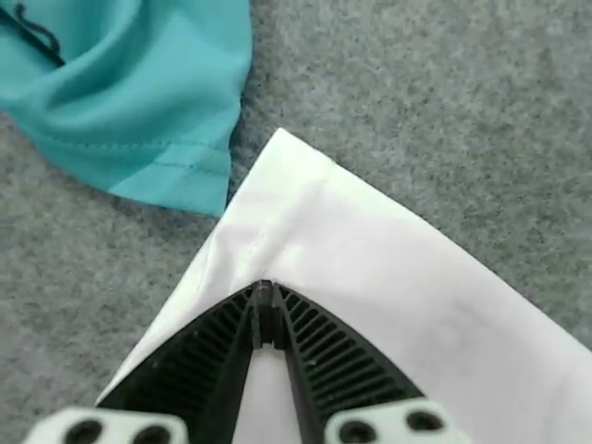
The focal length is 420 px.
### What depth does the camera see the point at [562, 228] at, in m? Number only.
0.132

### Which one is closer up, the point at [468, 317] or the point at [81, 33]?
point at [81, 33]

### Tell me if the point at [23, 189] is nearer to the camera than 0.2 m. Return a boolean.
true

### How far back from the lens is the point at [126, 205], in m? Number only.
0.123

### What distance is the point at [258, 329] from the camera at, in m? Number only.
0.114

